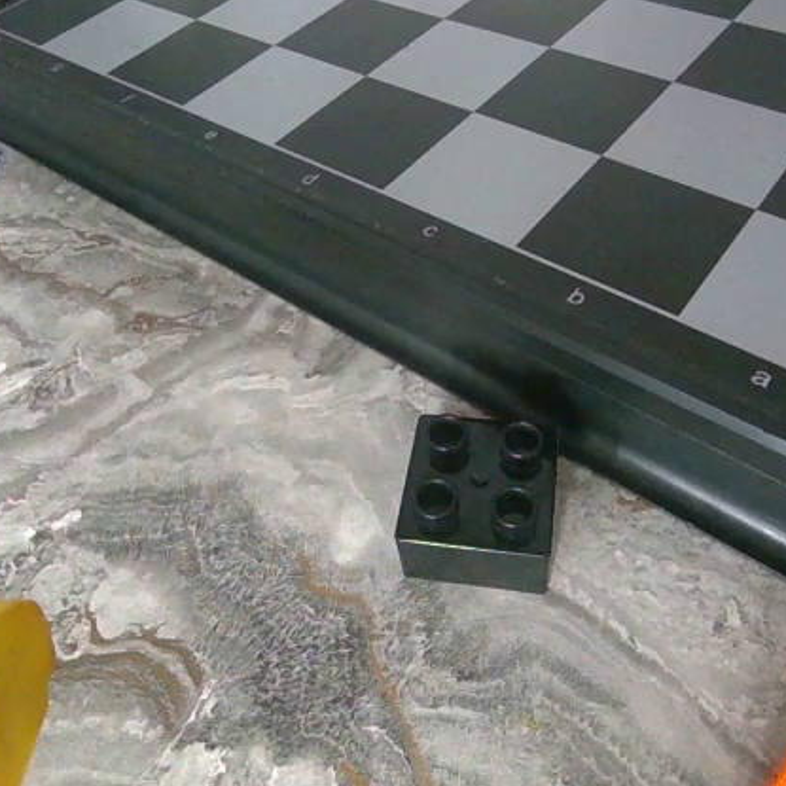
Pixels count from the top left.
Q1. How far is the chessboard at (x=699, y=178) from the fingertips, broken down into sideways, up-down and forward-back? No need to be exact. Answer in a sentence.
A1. For the tool tip to get to the chessboard, move it 0.07 metres right, 0.04 metres up and 0.11 metres forward.

